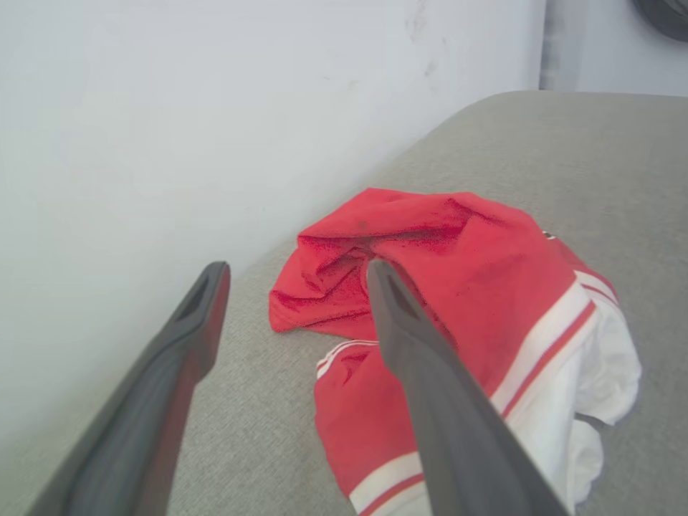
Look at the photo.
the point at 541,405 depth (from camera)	14.9 centimeters
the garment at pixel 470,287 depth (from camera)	16.9 centimeters
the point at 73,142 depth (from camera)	32.5 centimeters
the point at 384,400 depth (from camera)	18.1 centimeters
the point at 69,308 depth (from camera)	37.1 centimeters
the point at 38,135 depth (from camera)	30.4 centimeters
